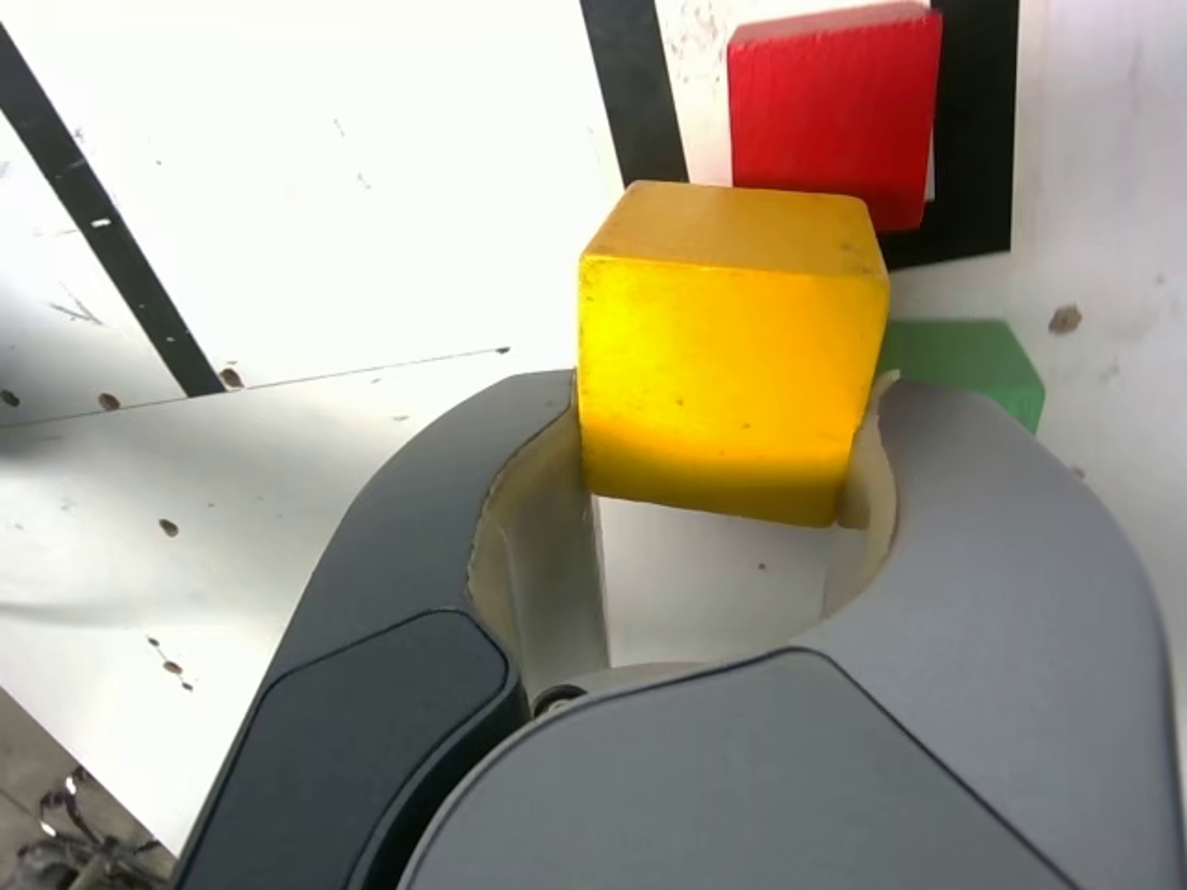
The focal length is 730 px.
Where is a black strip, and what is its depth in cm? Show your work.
Pixel: (653, 152)
Edges: (603, 97), (669, 83)
Apparent size = sqrt((669 - 603)^2 + (97 - 83)^2) = 67 px
Physical size ≈ 1.7 cm
Distance from the camera = focal length * physical size / apparent size = 730 * 1.7 / 67 = 18.5 cm
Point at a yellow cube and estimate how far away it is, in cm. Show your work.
Pixel: (735, 403)
Edges: (580, 341), (874, 364)
Apparent size = sqrt((874 - 580)^2 + (364 - 341)^2) = 295 px
Physical size ≈ 3.9 cm
Distance from the camera = focal length * physical size / apparent size = 730 * 3.9 / 295 = 9.7 cm
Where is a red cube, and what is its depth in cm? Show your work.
Pixel: (829, 88)
Edges: (731, 117), (931, 117)
Apparent size = 931 - 731 = 200 px
Physical size ≈ 3.9 cm
Distance from the camera = focal length * physical size / apparent size = 730 * 3.9 / 200 = 14.2 cm
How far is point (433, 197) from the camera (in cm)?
21.6
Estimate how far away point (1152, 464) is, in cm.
21.6
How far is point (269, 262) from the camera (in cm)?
24.1
